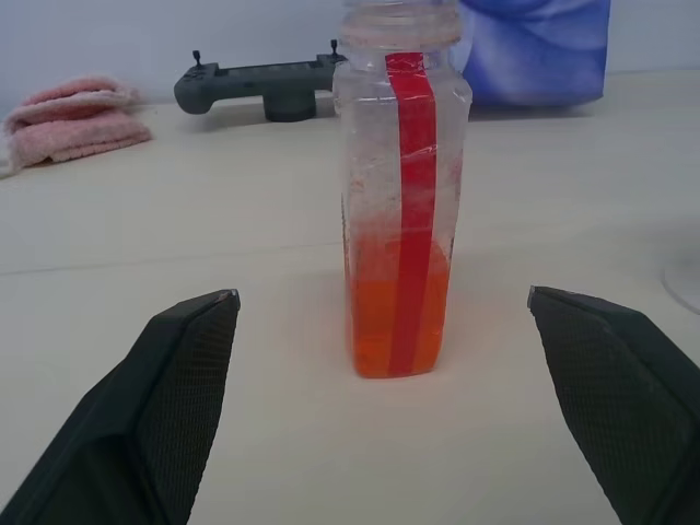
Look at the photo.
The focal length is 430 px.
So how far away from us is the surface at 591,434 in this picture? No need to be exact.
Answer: around 8 cm
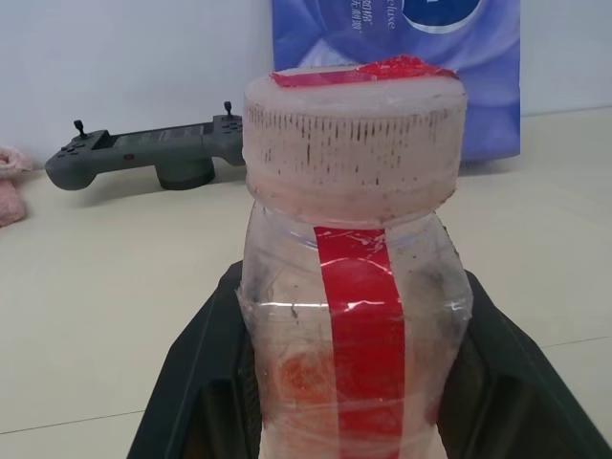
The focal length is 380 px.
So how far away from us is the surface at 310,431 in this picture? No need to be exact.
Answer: around 7 cm
